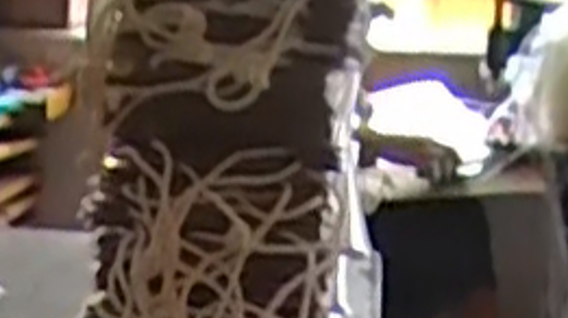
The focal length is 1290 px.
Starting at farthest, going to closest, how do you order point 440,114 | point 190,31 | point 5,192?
point 5,192 > point 440,114 > point 190,31

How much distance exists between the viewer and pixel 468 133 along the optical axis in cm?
246.3

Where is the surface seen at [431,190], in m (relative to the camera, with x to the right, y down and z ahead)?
(0.267, 0.057, 2.354)

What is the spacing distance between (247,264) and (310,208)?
0.037m

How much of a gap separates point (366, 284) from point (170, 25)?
1.360 feet

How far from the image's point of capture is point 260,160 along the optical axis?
0.576 m

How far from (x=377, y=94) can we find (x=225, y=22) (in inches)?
76.00

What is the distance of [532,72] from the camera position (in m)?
2.403

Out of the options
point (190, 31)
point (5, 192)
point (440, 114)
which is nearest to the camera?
point (190, 31)

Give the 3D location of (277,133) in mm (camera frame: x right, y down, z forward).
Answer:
(-3, -11, 569)

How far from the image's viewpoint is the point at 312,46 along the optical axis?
565mm

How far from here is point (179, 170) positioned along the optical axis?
0.576 metres

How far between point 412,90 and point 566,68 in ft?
1.490

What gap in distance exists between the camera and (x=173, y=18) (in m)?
0.541

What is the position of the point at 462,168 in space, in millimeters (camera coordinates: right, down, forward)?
(323, 18, 2366)

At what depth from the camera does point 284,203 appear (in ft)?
1.862

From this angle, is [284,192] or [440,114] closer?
[284,192]

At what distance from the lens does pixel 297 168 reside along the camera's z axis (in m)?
0.584

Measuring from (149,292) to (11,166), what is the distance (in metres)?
2.347

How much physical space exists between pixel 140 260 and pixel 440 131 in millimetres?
1934

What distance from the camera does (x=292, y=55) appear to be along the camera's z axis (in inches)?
22.05

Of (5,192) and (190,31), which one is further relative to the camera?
(5,192)

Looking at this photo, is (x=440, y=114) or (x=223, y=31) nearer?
(x=223, y=31)
